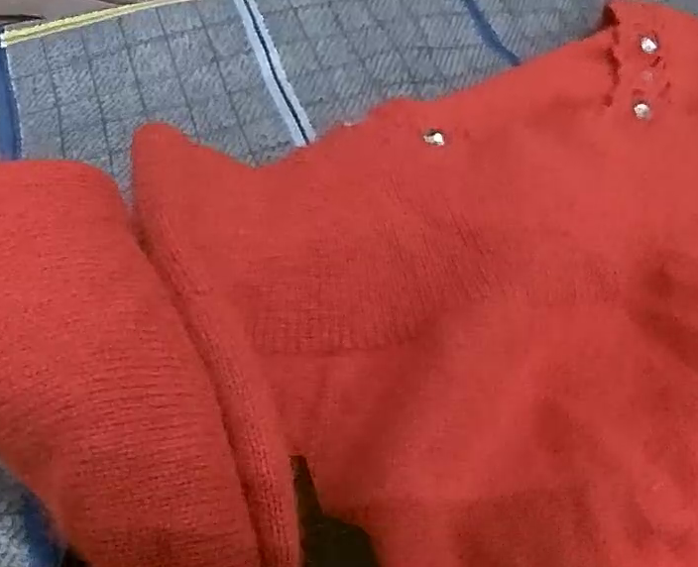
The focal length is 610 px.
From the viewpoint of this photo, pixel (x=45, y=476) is 4 in away.
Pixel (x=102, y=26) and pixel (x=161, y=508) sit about 9 in from each other.
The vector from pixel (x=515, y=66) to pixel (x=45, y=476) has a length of 10 in.
